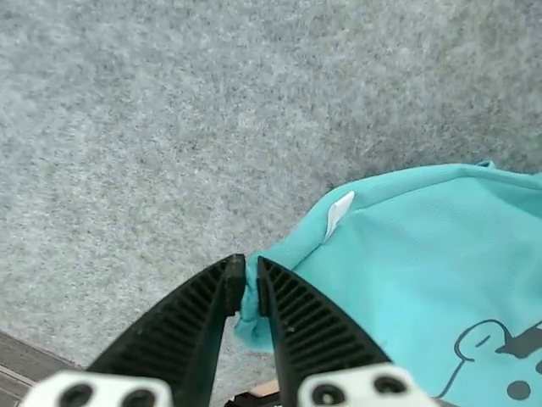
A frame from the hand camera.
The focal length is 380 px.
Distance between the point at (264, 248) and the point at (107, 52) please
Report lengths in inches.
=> roughly 4.7 in
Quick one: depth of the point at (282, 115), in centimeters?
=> roughly 17.8 cm
